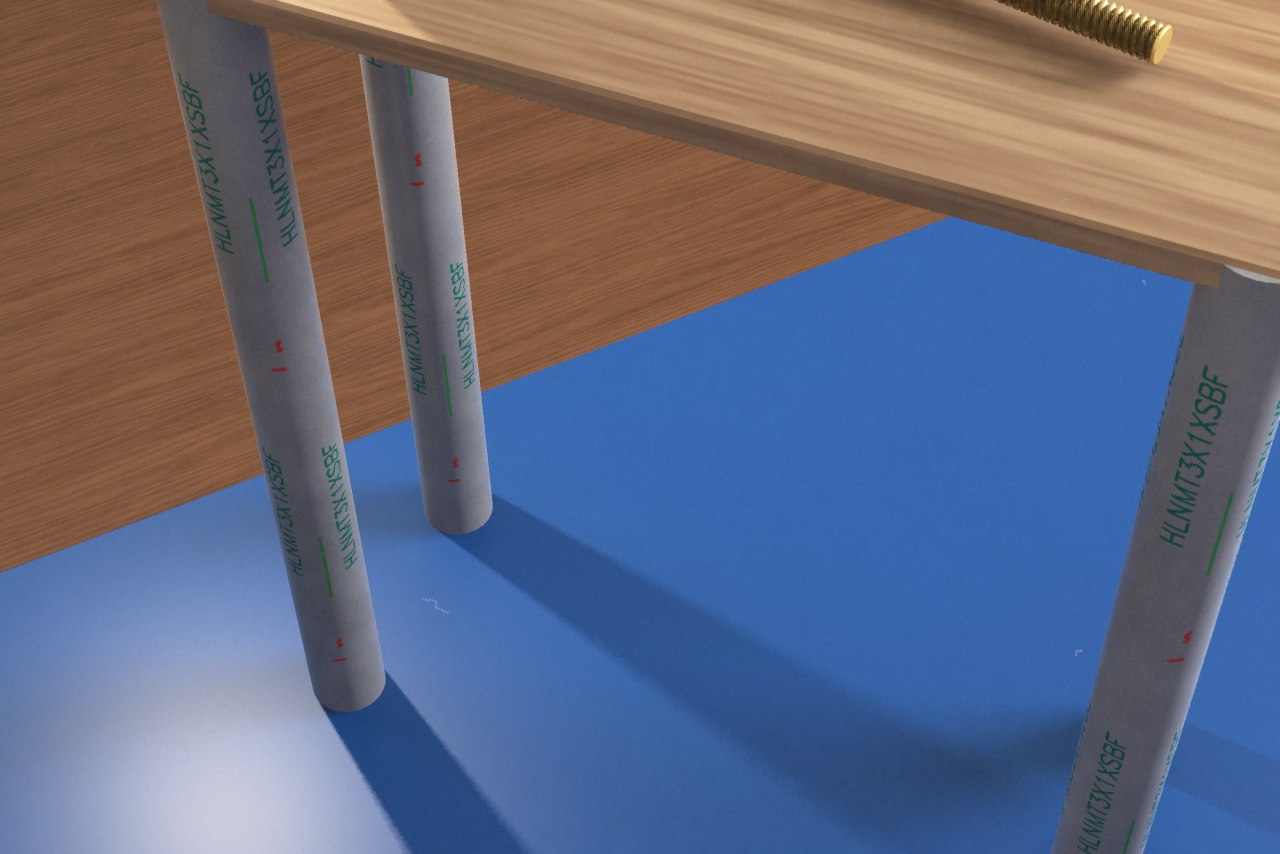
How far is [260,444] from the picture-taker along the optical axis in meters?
0.533

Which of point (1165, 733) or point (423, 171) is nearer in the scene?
point (1165, 733)

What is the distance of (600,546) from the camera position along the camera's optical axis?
2.143 ft

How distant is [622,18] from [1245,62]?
0.118 metres

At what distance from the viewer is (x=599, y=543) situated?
65.4 cm

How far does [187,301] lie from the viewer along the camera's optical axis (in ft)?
6.389

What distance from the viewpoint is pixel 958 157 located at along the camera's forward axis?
0.385 metres

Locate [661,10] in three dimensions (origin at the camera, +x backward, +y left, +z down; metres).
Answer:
(-0.415, -0.004, -0.081)

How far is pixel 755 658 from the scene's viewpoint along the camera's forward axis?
0.625m

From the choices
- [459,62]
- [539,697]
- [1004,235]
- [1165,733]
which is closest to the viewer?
[459,62]

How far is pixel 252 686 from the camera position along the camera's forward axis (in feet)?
2.037

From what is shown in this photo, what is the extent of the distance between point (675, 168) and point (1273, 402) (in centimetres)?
168.7

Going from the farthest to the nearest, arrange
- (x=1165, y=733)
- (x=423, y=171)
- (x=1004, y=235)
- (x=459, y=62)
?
(x=1004, y=235) > (x=423, y=171) > (x=1165, y=733) > (x=459, y=62)

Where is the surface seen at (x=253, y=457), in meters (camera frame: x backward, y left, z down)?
(-1.822, 0.329, 0.026)

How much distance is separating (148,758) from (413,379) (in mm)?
131

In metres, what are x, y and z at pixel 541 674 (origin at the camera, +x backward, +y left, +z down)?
(-0.622, 0.029, 0.072)

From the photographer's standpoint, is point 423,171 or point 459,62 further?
point 423,171

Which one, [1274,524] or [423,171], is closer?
[423,171]

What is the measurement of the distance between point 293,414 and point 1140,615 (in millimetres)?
207

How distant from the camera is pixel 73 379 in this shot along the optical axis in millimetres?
1885

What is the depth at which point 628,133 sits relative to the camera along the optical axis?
82.36 inches

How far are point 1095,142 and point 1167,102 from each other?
1.8 centimetres

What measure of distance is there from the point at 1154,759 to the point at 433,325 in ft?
0.750
